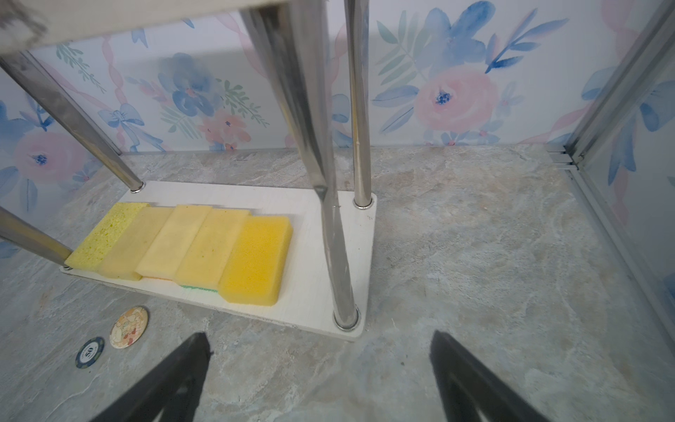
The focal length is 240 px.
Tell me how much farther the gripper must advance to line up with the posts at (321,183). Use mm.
The posts at (321,183) is 28 mm ahead.
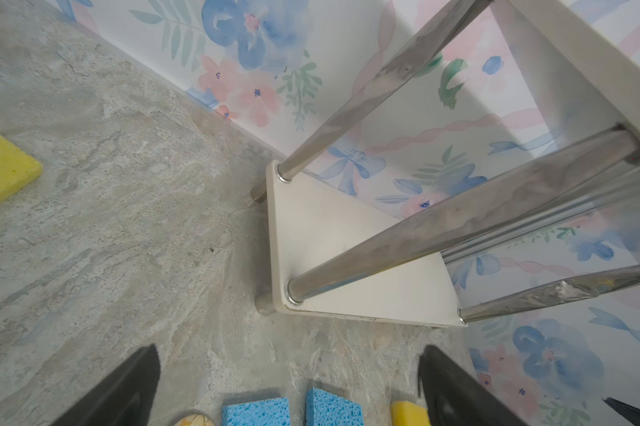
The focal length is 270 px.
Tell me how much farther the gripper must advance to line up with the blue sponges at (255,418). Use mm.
The blue sponges at (255,418) is 92 mm ahead.
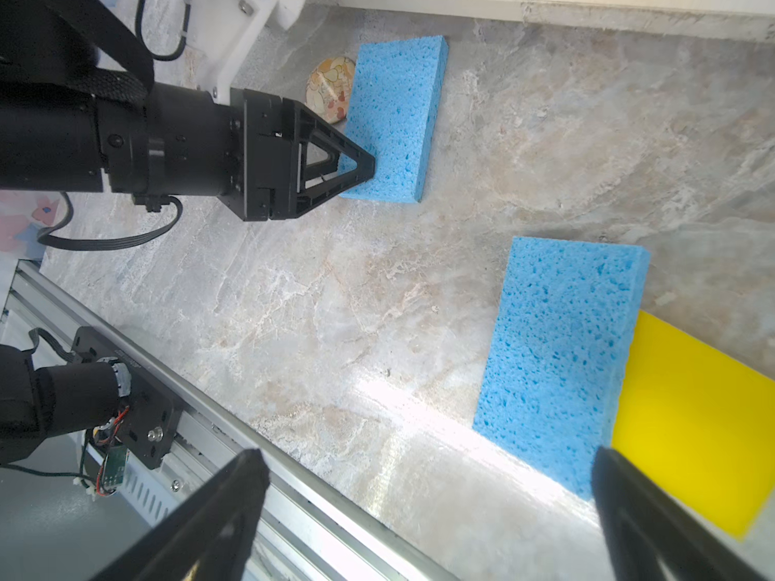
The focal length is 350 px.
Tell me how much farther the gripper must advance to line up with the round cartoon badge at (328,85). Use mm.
The round cartoon badge at (328,85) is 288 mm ahead.
